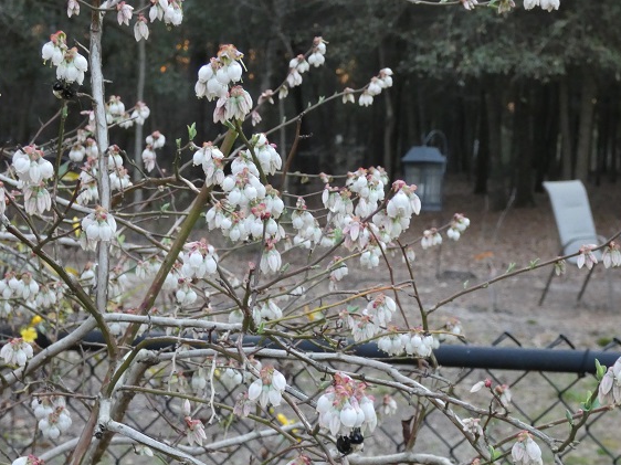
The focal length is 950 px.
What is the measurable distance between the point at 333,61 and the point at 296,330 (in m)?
13.8

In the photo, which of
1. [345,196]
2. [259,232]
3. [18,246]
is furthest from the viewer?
[18,246]

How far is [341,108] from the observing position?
22416mm

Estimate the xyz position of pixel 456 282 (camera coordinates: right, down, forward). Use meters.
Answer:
(1.48, 0.50, 9.53)

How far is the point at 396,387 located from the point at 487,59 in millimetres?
12022

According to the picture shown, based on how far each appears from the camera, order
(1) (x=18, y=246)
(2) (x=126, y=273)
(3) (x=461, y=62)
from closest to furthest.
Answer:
1. (2) (x=126, y=273)
2. (1) (x=18, y=246)
3. (3) (x=461, y=62)

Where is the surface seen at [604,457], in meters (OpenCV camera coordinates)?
(1.25, 0.96, 3.99)

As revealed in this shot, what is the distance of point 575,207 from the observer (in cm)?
856

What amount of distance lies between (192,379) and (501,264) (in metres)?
10.1

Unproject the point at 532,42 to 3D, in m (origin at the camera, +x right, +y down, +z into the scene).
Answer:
(3.12, -2.67, 13.32)

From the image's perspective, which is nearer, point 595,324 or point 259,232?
point 259,232

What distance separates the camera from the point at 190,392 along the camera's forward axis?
6.75 ft

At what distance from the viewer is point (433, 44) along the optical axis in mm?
13319

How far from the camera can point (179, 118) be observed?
16902mm

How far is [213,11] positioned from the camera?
1411 centimetres

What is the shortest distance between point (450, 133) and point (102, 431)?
2716cm

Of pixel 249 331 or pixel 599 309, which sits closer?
pixel 249 331

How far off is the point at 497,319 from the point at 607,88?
42.9 ft

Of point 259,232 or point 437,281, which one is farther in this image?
point 437,281

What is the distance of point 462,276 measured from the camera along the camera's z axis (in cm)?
986

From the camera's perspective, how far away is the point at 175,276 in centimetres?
166

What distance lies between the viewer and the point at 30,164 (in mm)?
1262

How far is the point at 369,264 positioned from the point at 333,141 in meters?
15.4
